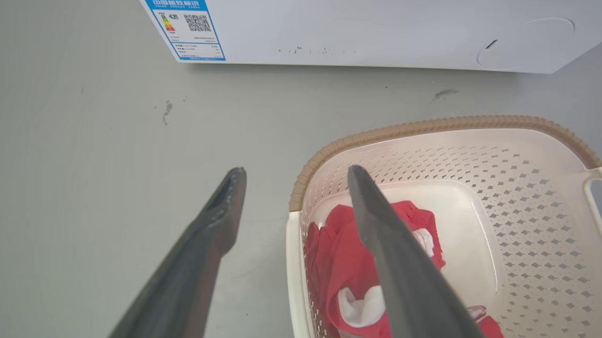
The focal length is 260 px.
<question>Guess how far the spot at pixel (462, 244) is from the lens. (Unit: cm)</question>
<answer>Depth: 35.0 centimetres.</answer>
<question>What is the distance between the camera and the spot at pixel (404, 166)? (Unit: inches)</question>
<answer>Close to 12.1 inches.</answer>
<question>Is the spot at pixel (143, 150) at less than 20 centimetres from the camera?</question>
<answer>nope</answer>
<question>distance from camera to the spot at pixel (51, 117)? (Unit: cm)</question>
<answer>Estimated at 43.5 centimetres.</answer>
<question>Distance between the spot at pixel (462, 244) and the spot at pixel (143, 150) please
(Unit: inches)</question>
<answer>Looks like 19.3 inches.</answer>
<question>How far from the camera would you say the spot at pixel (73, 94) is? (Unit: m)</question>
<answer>Roughly 0.446 metres.</answer>
